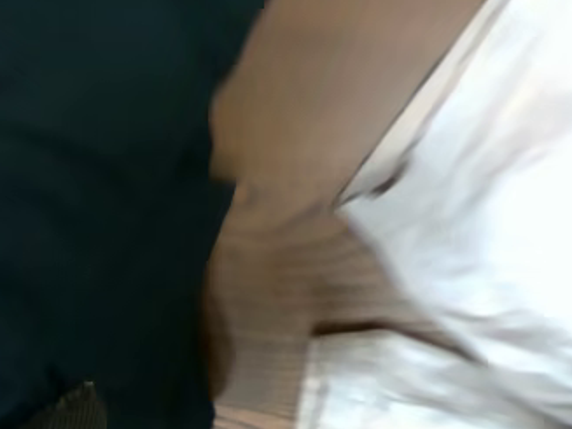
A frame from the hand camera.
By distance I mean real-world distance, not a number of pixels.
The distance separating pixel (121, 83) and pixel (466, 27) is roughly seven inches.
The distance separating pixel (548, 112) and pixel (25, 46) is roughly ten inches.
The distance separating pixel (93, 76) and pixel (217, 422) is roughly seven inches.
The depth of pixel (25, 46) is eleven inches.
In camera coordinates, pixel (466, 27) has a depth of eleven inches.
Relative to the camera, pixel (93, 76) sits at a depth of eleven inches.
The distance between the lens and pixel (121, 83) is eleven inches.
